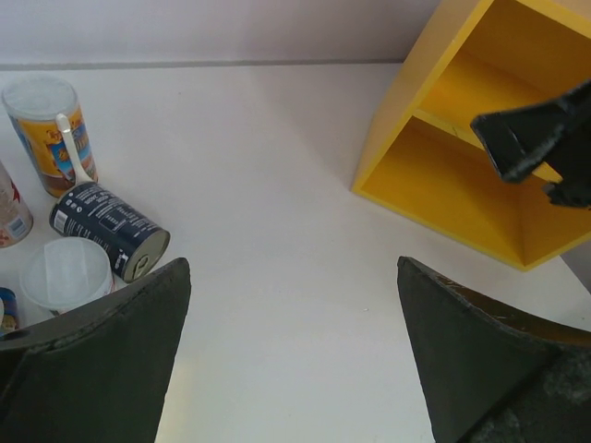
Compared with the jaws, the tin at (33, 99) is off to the left.
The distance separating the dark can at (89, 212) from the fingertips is 0.329 m.
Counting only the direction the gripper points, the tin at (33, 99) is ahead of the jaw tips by 0.247 m.
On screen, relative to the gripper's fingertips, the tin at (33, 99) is higher.
